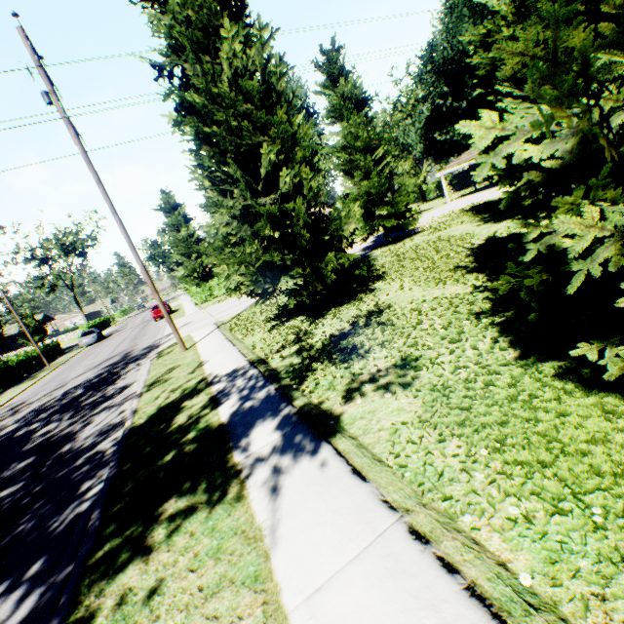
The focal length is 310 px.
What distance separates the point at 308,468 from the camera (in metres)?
3.80

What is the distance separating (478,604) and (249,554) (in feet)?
6.51

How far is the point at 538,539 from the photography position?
7.63 feet

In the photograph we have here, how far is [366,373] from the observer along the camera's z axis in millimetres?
5684

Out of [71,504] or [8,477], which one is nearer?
[71,504]

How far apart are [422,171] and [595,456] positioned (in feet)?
127

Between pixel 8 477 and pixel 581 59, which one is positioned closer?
pixel 581 59

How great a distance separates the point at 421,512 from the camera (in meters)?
2.75

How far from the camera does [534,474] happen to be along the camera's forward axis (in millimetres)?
2811

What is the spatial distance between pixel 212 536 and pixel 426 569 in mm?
2241

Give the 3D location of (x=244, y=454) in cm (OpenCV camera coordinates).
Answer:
(-99, 209, 455)

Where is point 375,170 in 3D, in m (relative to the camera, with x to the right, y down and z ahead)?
(3.81, -8.47, 18.62)

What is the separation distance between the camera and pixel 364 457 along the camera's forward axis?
3617 mm

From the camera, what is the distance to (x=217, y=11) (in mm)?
7875

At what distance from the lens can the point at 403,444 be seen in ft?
12.3

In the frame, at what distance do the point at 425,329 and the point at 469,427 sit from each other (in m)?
3.09

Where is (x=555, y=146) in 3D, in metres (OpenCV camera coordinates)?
(2.10, -1.43, 2.70)

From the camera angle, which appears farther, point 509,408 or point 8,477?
point 8,477

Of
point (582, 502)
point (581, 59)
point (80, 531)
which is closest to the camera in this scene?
point (581, 59)

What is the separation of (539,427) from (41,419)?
14960 mm

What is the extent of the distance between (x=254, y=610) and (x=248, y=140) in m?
9.46

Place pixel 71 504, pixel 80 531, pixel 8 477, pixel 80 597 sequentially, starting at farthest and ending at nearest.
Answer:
1. pixel 8 477
2. pixel 71 504
3. pixel 80 531
4. pixel 80 597

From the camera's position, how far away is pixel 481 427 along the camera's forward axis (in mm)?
3459
